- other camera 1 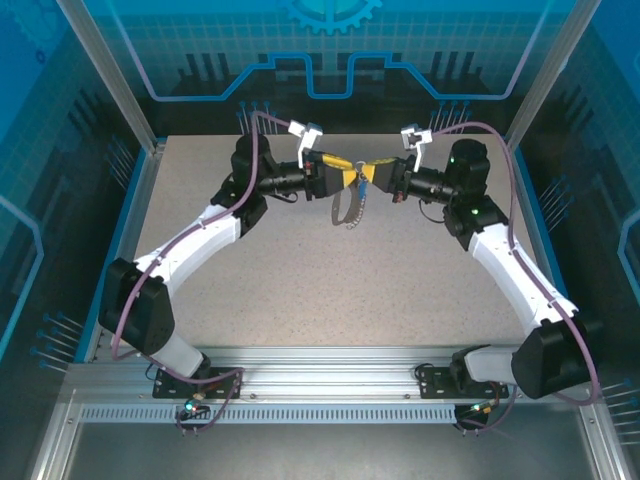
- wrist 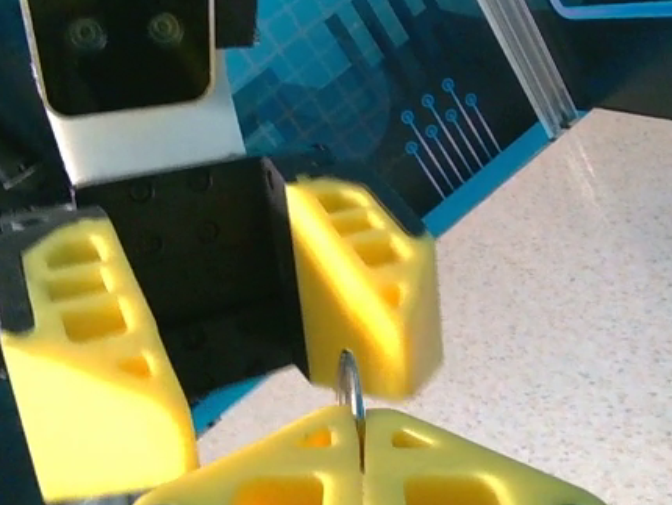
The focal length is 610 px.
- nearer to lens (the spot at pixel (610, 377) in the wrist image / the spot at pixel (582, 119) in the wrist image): The spot at pixel (610, 377) in the wrist image.
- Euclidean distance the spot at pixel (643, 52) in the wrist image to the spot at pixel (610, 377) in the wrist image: 39.0 centimetres.
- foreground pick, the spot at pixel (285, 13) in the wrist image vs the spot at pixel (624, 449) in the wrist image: The spot at pixel (624, 449) in the wrist image.
